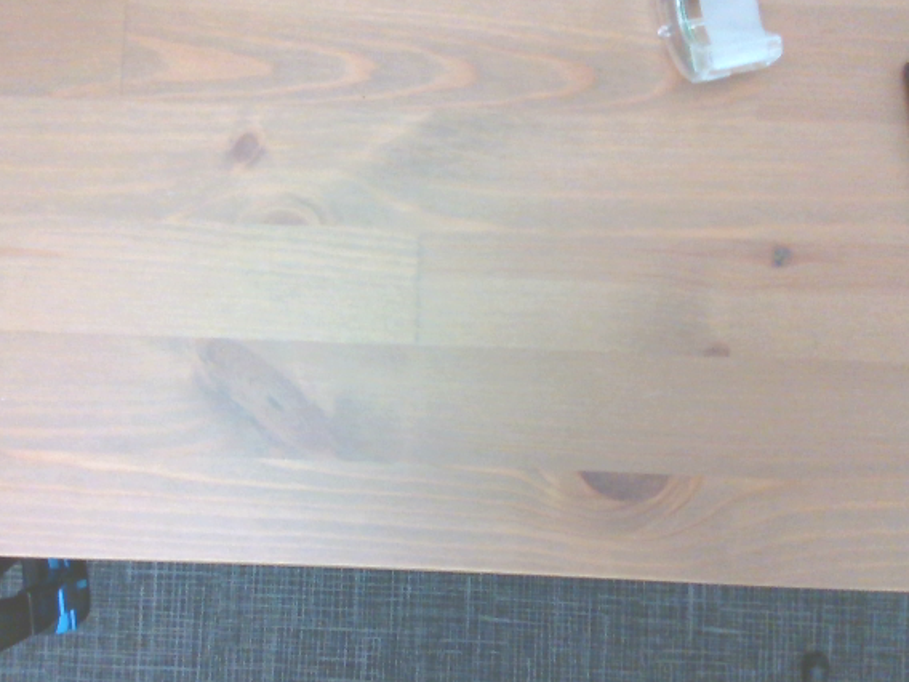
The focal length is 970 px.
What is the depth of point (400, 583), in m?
1.083
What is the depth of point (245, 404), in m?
0.377
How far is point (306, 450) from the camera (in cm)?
37.5
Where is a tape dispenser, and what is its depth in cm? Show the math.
Pixel: (716, 21)
Opposite edges: (662, 25), (759, 13)
Size in the image = √((759 - 662)² + (25 - 13)²) = 98 px
Actual size ≈ 3.8 cm
Depth = focal length · actual size / size in the image = 970 · 3.8 / 98 = 37.6 cm
